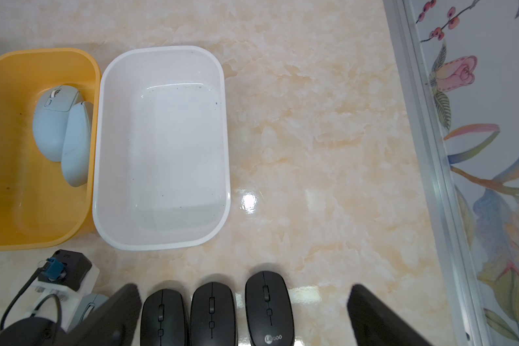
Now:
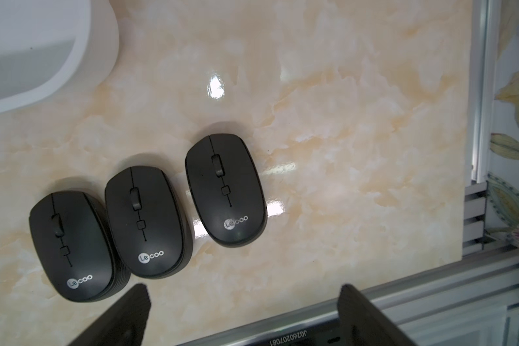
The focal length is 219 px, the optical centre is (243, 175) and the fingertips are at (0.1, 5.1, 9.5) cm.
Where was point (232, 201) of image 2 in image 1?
[273, 321]
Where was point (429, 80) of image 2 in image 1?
[409, 260]
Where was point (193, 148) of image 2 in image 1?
[252, 277]
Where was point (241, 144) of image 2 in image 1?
[282, 281]
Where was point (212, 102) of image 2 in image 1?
[266, 249]
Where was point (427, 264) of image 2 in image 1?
out of view
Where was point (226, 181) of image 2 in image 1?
[270, 305]
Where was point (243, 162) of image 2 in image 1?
[283, 294]
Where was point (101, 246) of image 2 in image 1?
[181, 335]
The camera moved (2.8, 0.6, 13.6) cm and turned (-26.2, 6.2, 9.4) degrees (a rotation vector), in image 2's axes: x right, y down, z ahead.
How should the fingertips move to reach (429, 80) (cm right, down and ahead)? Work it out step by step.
In image 1: (409, 260)
Lens distortion: small
Without the rotation = (409, 260) rotated by (26.2, -6.2, -9.4) degrees = (371, 131)
Shift in x = 371 - 429 = -58 px
Pixels from centre = 371 - 243 = 128 px
Depth = (focal length * move right - pixels from centre * move ahead) / shift = (219 * 2.8 - 128 * 13.6) / (-58) = (613.2 - 1740.8) / (-58) = -1127.6 / (-58) = 19.4 cm
Right of the camera: about 16.5 cm
Down from the camera: about -7.9 cm
From the fingertips = (right, down, depth) - fingertips = (16.5, -7.9, 19.4) - (0.1, 5.1, 9.5) = (16.4, -13.0, 9.9) cm
Between the fingers? no
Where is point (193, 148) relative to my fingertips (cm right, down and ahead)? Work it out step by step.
In image 1: (252, 277)
Lens distortion: small
Without the rotation = (252, 277) rotated by (26.2, -6.2, -9.4) degrees = (235, 170)
Shift in x = 235 - 193 = 42 px
Pixels from centre = 235 - 243 = -8 px
Depth = (focal length * move right - pixels from centre * move ahead) / shift = (219 * 2.8 - (-8) * 13.6) / 42 = (613.2 - (-108.8)) / 42 = 722 / 42 = 17.2 cm
Right of the camera = (x - centre x) * depth / focal length = (193 - 243) * 17.2 / 219 = -3.9 cm
Down from the camera = (y - centre y) * depth / focal length = (148 - 175) * 17.2 / 219 = -2.1 cm
From the fingertips = (right, down, depth) - fingertips = (-3.9, -2.1, 17.2) - (0.1, 5.1, 9.5) = (-4.0, -7.2, 7.7) cm
Between the fingers? no
